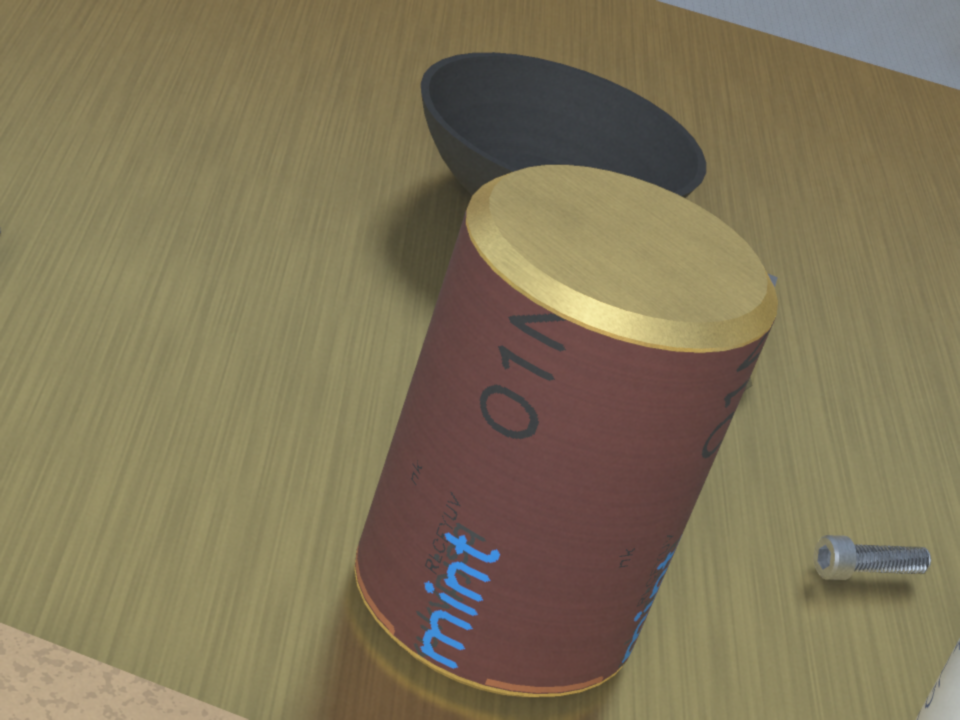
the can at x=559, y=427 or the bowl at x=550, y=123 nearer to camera can
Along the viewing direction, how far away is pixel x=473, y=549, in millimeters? 450
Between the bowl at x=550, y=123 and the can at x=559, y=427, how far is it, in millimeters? 315
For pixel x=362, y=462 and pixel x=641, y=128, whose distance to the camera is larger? pixel x=641, y=128
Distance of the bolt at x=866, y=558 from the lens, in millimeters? 553
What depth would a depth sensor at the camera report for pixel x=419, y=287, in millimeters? 626
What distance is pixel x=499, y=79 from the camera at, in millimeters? 720
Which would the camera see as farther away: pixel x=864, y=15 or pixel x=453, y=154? pixel x=864, y=15
